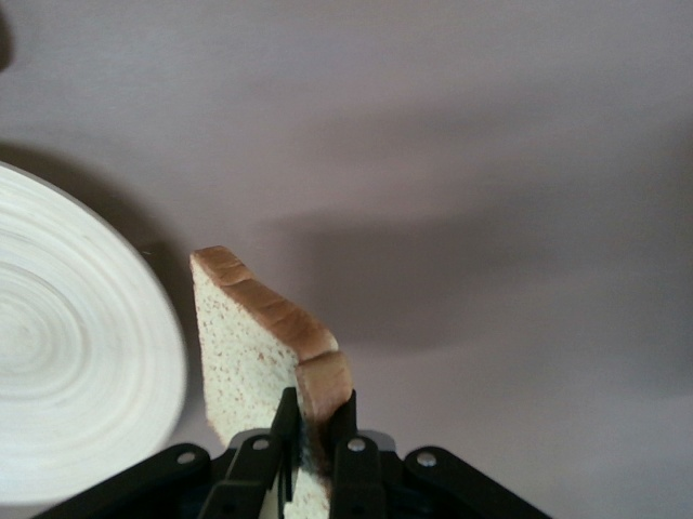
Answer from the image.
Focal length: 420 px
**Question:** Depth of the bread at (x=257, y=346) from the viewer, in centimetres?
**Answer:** 16.0 cm.

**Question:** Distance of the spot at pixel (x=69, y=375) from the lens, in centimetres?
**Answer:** 31.2 cm.

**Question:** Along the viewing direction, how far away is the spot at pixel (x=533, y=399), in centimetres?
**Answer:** 39.5 cm.

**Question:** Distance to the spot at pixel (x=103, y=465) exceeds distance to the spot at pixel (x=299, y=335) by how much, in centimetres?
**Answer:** 19.7 cm.

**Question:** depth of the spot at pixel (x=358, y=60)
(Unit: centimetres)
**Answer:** 27.4 cm.

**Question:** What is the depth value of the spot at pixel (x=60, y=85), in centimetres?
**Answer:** 26.9 cm.

